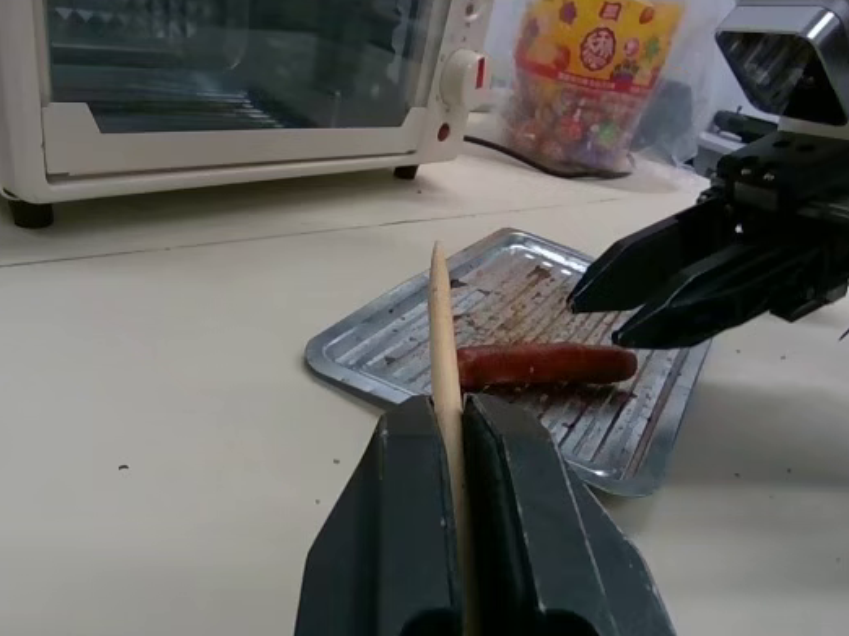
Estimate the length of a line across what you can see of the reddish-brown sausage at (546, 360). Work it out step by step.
Actual size ≈ 1.6 cm
Opposite edges: (546, 344), (548, 384)
Apparent size = √((548 − 546)² + (384 − 344)²) = 40 px
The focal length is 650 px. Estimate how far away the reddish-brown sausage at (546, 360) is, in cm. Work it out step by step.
Depth = focal length × actual size / apparent size = 650 × 1.6 / 40 = 26.0 cm
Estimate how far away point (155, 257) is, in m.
0.311
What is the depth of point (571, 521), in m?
0.067
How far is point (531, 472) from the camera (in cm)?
7.2
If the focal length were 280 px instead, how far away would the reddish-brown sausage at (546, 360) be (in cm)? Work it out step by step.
Depth = focal length × actual size / apparent size = 280 × 1.6 / 40 = 11.2 cm
